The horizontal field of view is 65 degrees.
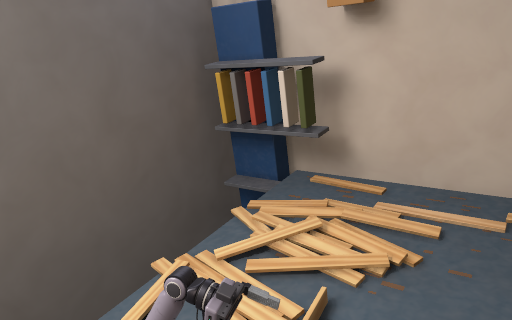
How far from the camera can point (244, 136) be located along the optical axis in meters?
3.028

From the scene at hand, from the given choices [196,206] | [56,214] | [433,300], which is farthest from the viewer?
[196,206]

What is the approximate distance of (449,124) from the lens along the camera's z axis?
2.348 m

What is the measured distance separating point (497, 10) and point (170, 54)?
6.386ft

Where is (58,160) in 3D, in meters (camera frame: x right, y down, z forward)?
(-1.073, 0.003, 2.165)

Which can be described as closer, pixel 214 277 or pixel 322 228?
pixel 214 277

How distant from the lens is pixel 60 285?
224.7cm

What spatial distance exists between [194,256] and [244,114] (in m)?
1.189

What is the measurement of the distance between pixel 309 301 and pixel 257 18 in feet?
5.952

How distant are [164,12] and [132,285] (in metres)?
1.835

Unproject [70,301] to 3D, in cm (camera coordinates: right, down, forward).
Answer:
(-107.4, 82.0, 230.7)

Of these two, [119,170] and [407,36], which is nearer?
[407,36]

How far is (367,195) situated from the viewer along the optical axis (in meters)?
2.367

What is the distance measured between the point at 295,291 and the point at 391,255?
1.494 ft

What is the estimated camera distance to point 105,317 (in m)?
1.646

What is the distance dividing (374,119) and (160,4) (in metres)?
1.594

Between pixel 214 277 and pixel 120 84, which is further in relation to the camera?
pixel 120 84

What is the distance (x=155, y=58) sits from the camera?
2630 mm

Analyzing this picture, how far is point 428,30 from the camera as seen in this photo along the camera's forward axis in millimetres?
2235

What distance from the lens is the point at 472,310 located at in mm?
1431

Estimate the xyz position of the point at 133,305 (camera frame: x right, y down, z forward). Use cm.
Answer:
(-52.1, 61.9, 169.5)

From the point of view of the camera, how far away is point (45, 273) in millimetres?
2169

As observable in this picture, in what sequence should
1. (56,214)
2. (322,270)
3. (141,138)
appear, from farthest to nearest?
(141,138) > (56,214) > (322,270)
